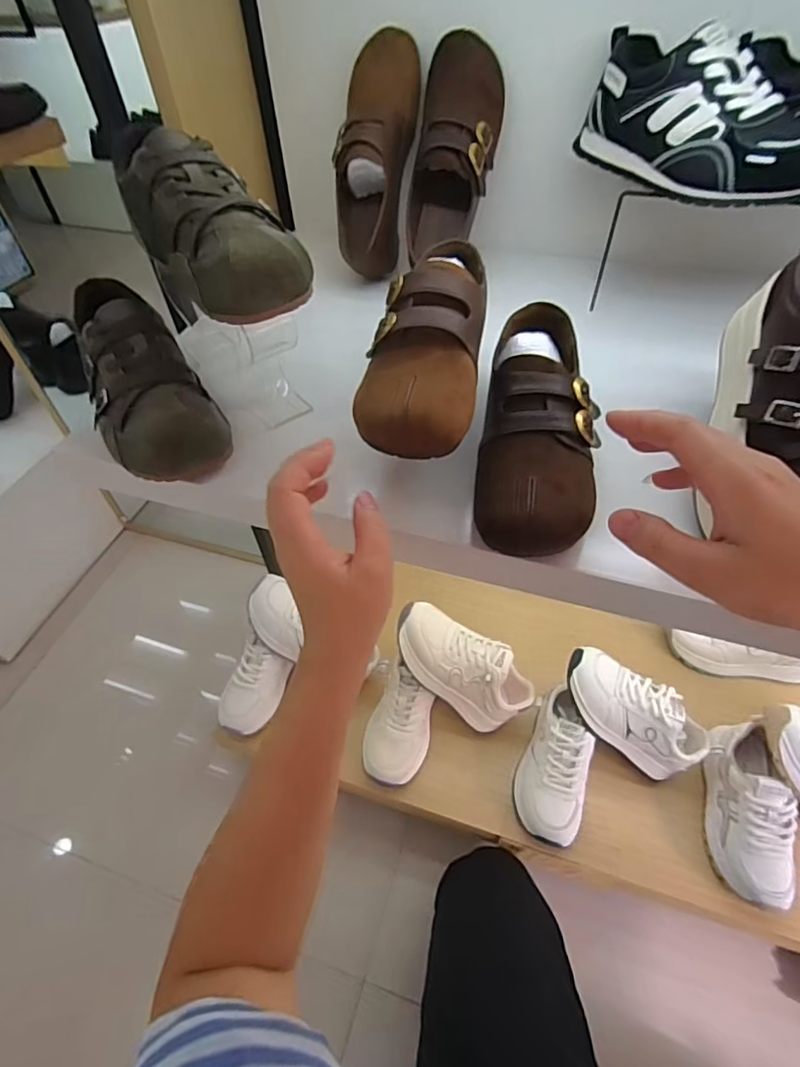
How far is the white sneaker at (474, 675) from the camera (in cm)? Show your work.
Edges: (404, 611), (521, 712)
Real size across the line of sight: about 23.2 cm
Size in pixels = sqrt((521 - 404)^2 + (712 - 611)^2) = 155 px
Focal length: about 530 px
Depth = focal length * real size / size in pixels = 530 * 23.2 / 155 = 79.3 cm
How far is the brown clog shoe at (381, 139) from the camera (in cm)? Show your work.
Edges: (394, 27), (359, 276)
Real size across the line of sight: about 28.0 cm
Size in pixels = sqrt((394 - 359)^2 + (276 - 27)^2) = 251 px
Depth = focal length * real size / size in pixels = 530 * 28.0 / 251 = 59.1 cm
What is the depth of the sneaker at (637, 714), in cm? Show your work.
Edges: (570, 658), (701, 761)
Real size across the line of sight: about 23.9 cm
Size in pixels = sqrt((701 - 570)^2 + (761 - 658)^2) = 167 px
Depth = focal length * real size / size in pixels = 530 * 23.9 / 167 = 75.9 cm
